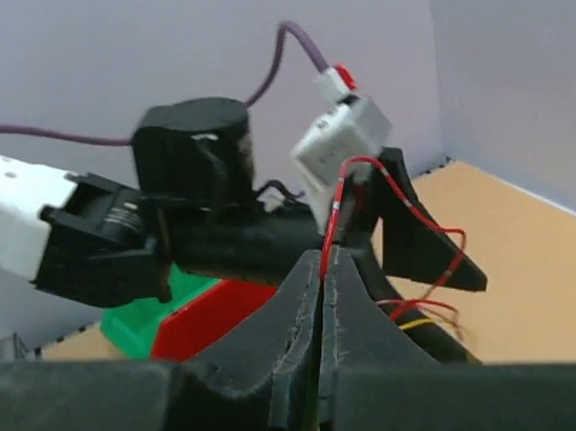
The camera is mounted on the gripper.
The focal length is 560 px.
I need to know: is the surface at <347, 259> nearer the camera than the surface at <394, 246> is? Yes
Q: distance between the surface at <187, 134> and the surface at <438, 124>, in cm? Approx. 73.5 cm
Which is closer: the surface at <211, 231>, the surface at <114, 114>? The surface at <211, 231>
